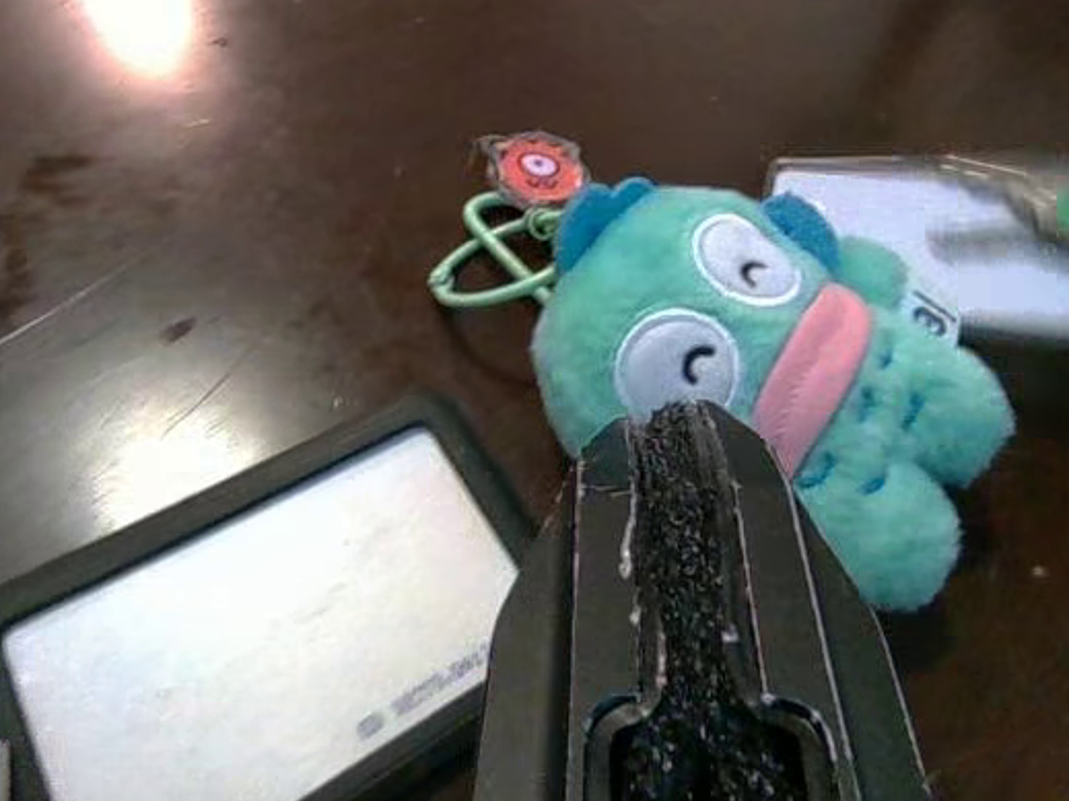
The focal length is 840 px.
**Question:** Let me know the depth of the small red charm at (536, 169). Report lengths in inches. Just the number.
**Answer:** 9

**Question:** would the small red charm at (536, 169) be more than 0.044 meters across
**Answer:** nope

